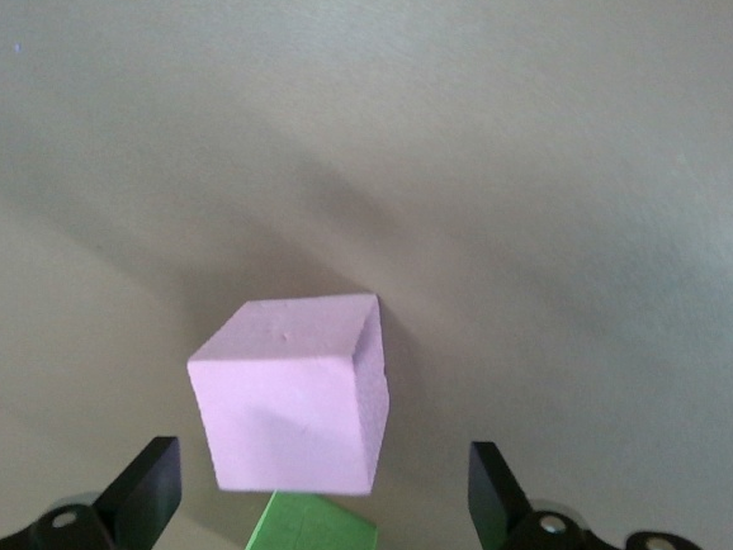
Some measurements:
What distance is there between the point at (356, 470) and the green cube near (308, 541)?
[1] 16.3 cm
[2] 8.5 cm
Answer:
2
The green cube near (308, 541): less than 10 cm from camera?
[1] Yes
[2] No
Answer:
2
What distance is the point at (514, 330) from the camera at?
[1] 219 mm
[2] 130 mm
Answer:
1
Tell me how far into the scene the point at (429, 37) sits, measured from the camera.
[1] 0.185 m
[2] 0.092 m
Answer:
1
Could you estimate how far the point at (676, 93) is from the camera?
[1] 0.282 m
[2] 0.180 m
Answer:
2
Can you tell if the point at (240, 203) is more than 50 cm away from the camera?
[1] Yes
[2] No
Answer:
2
